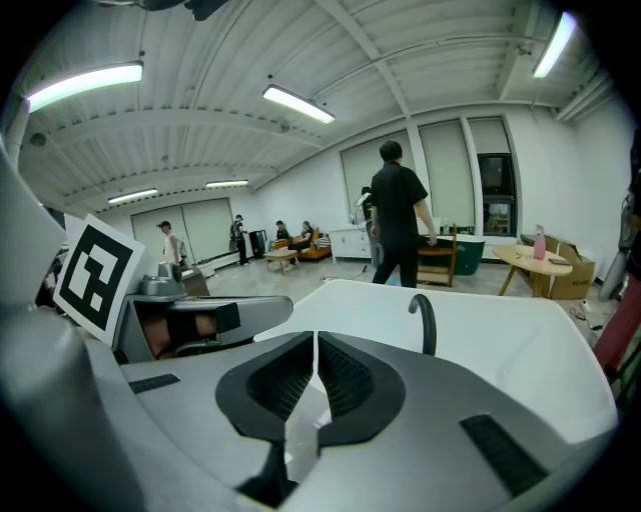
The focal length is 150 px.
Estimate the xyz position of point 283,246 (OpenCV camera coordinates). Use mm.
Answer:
(-990, -253, 4117)

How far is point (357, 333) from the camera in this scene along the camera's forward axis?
989 mm

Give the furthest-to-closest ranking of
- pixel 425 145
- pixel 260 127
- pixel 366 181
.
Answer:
pixel 366 181 → pixel 425 145 → pixel 260 127

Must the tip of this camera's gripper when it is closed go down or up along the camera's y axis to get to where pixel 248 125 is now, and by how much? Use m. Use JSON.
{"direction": "up", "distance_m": 1.963}

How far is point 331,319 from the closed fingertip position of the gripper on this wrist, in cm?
98.7

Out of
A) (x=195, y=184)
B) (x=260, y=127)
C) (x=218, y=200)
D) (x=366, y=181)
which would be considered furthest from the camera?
(x=218, y=200)

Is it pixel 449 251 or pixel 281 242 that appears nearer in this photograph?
pixel 449 251

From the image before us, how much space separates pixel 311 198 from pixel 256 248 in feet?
8.15

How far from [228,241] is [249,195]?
1.88 m

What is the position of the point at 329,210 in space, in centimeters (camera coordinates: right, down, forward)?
(22.7, -111.3, 363.5)

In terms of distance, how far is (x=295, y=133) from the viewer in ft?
7.61

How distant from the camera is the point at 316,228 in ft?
12.44

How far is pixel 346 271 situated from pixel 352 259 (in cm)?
68.5

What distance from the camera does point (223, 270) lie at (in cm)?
420.0

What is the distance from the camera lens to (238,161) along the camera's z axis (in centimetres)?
305.6

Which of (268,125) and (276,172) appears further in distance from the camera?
(276,172)

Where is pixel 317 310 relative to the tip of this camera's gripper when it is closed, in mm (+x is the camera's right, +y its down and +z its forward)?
(-4, 303, 840)

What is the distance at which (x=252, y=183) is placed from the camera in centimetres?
491.6

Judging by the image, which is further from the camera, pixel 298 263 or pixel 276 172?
pixel 276 172

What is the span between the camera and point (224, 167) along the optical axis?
300.8 cm

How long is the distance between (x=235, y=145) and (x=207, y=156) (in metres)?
0.67

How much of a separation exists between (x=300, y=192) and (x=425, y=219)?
3.54 meters

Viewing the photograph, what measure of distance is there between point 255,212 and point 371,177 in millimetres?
4286

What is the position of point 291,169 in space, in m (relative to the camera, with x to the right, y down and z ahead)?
(-0.785, -2.439, 3.910)

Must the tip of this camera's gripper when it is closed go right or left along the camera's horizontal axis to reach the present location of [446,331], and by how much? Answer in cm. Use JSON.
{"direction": "right", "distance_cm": 71.1}

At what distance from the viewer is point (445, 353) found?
62.4 cm

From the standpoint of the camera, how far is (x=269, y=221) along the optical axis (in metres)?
5.09
